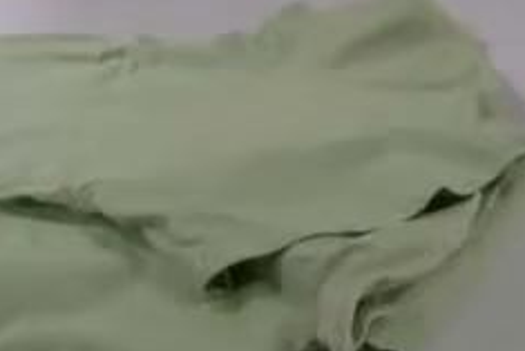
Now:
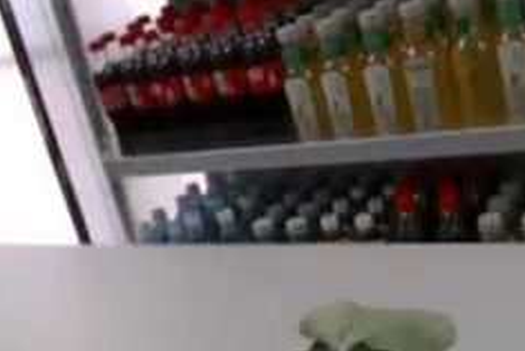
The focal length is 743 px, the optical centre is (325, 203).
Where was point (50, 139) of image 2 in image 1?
out of view
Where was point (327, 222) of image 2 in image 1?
out of view
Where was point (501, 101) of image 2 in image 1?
out of view
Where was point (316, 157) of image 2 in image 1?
out of view
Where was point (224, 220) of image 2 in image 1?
out of view
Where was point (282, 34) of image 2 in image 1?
out of view
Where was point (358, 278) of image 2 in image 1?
out of view
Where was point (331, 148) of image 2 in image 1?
out of view
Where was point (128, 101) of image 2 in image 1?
out of view
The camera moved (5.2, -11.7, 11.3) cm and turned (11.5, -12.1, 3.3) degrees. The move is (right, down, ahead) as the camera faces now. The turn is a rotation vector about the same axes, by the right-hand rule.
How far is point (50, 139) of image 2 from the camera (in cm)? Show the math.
Match in image 1: out of view, so can't triangulate
Estimated depth ≈ 141.0 cm
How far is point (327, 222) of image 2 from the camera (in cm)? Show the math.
Match in image 1: out of view, so can't triangulate
Estimated depth ≈ 128.9 cm
